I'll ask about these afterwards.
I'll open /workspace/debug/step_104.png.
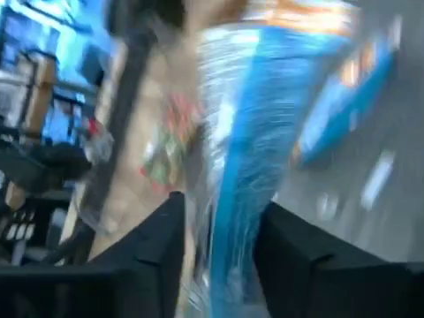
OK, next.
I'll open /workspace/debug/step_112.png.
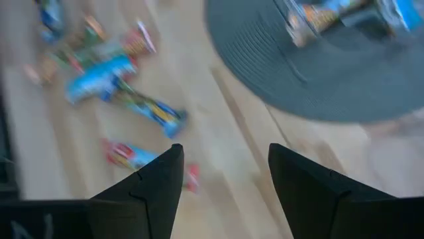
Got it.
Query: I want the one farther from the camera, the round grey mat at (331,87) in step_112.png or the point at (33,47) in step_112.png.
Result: The point at (33,47) in step_112.png is further.
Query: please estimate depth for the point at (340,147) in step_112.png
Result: 10.1 inches, roughly.
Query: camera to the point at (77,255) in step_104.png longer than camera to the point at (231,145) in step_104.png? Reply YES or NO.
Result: YES
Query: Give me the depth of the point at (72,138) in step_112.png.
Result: Close to 12.5 inches.
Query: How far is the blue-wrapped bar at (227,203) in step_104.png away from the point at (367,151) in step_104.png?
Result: Roughly 7.6 inches.
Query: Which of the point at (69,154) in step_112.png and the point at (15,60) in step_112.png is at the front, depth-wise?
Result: The closer one is the point at (69,154) in step_112.png.
